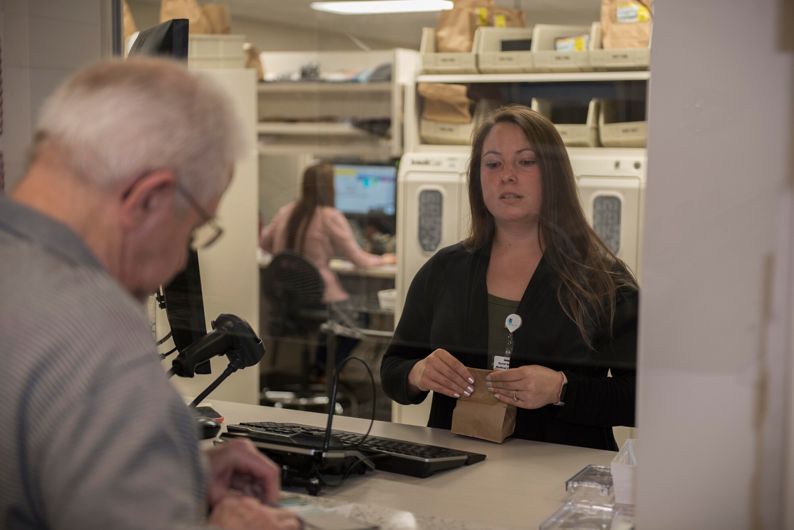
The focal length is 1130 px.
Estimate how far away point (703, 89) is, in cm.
147.8
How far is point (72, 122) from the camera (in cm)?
128.7
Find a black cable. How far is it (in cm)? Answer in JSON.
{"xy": [334, 394], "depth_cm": 178.7}
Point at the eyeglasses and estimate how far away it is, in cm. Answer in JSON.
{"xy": [205, 227], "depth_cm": 138.4}
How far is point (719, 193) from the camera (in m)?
1.479
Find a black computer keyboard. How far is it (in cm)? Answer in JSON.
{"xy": [371, 445], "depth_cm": 186.7}
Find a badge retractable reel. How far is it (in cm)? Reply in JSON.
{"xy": [508, 350], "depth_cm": 226.3}
